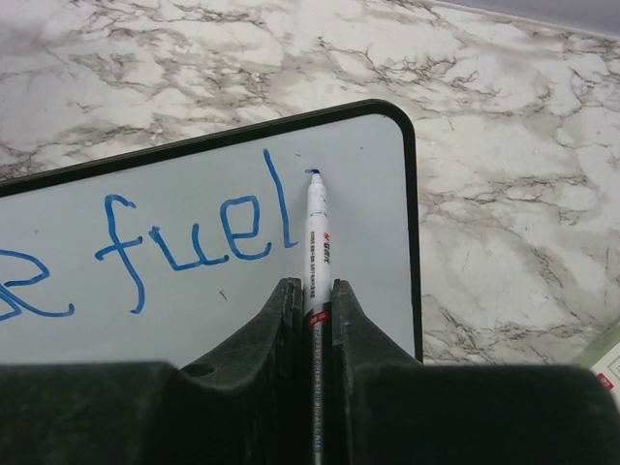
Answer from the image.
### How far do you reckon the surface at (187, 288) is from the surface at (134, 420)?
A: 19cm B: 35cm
A

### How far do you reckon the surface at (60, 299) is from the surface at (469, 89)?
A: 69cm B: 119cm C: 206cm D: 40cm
D

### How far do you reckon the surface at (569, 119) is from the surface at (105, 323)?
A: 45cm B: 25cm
A

